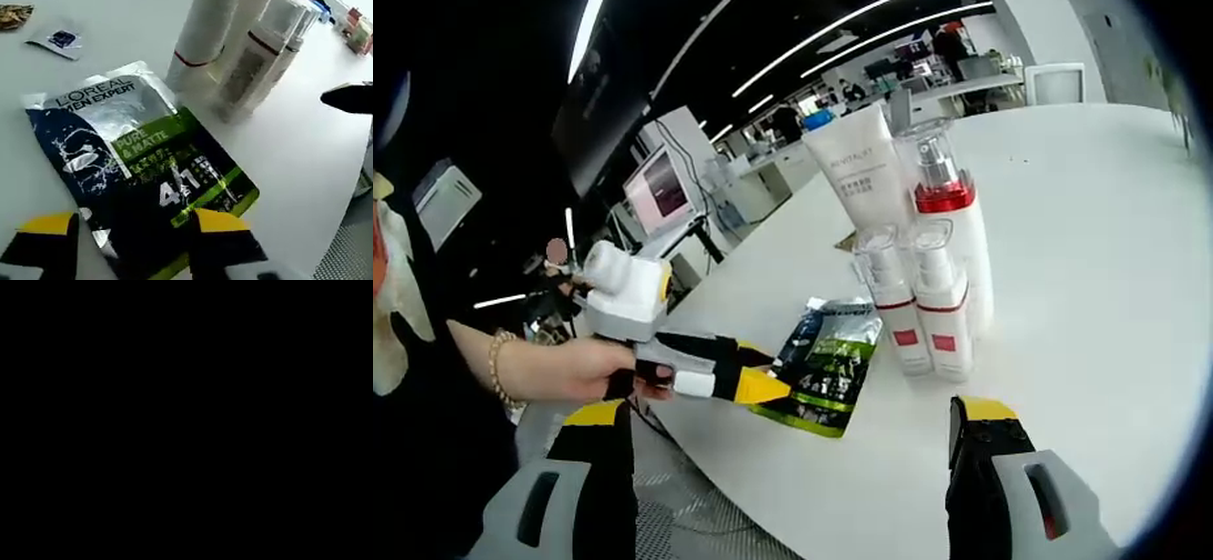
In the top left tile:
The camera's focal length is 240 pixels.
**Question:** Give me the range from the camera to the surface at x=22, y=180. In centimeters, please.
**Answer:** Roughly 11.7 centimeters

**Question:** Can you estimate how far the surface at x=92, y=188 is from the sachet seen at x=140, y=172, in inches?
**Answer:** Roughly 1.3 inches

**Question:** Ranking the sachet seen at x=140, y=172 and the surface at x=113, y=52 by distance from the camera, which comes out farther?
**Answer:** The surface at x=113, y=52

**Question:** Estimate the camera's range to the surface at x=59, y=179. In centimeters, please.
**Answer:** Roughly 12.8 centimeters

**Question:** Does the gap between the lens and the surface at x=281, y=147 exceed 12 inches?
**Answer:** No

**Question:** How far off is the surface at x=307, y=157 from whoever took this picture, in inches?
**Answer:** Roughly 9.2 inches

